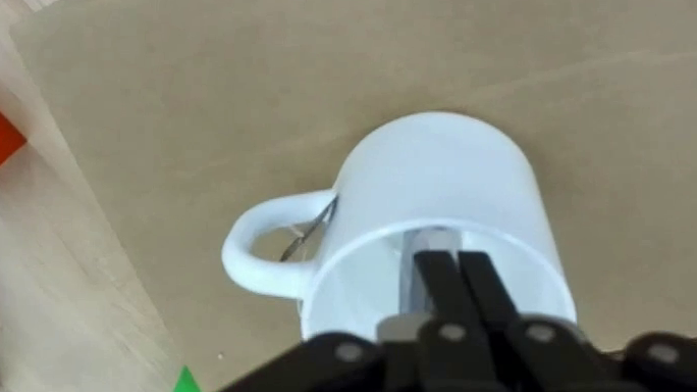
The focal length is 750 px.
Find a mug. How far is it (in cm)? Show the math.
Pixel: (435, 176)
Opposite edges: (224, 242), (546, 212)
Span in pixels = sqrt((546 - 224)^2 + (242 - 212)^2) = 323 px
Physical span ≈ 10.3 cm
Depth = focal length * physical span / span in pixels = 750 * 10.3 / 323 = 23.9 cm
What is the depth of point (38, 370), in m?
0.486
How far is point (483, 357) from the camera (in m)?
0.121
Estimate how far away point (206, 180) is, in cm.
30.6
